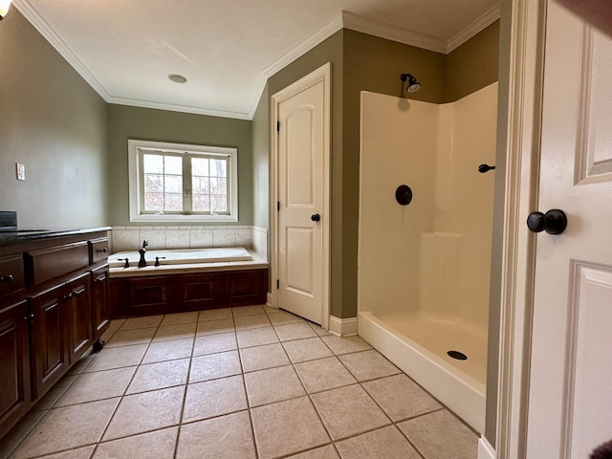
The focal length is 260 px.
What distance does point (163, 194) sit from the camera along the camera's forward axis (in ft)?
11.5

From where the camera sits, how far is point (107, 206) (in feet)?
10.5

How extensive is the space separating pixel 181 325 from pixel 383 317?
1.69m

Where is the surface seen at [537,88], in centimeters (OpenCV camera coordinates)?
(63, -39, 70)

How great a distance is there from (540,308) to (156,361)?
1.95 meters

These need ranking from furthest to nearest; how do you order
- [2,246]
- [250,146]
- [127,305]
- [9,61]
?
[250,146] → [127,305] → [9,61] → [2,246]

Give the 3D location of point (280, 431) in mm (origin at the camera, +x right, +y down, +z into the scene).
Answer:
(-108, 863, 1091)

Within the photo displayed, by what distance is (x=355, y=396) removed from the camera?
131cm

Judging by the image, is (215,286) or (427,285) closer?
(427,285)

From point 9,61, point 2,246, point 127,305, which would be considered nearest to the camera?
point 2,246

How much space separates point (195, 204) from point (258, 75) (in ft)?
6.26

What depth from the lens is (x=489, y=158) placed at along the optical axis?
1.78 m

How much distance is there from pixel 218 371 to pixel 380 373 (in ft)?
3.13

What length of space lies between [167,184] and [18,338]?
283cm

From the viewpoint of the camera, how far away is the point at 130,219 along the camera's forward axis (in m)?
3.33

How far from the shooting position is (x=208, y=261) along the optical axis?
2762 millimetres

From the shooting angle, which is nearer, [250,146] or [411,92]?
[411,92]

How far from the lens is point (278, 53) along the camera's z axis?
226 centimetres

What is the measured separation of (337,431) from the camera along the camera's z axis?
109cm

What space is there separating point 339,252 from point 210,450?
1321mm

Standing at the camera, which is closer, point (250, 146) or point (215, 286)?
point (215, 286)

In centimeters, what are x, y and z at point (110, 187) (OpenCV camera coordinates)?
(-248, -53, 324)

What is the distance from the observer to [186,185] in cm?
357
